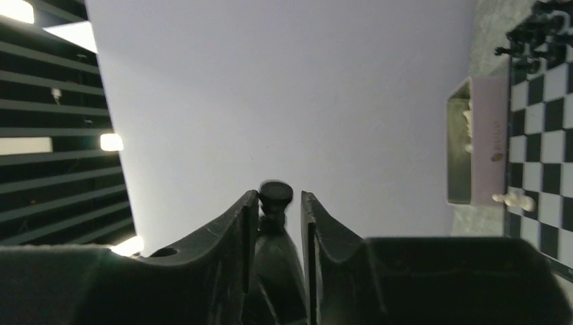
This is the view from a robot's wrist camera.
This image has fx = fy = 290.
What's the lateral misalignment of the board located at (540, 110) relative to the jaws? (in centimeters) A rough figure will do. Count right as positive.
28
